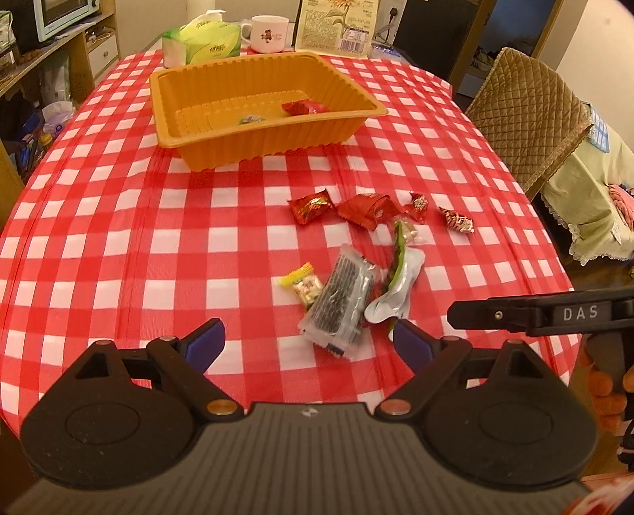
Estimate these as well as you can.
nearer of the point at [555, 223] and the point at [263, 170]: point at [263, 170]
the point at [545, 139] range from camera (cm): 64.2
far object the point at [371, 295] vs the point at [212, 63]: point at [212, 63]
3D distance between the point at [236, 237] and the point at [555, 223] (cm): 217.0
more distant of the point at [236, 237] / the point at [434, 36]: point at [434, 36]
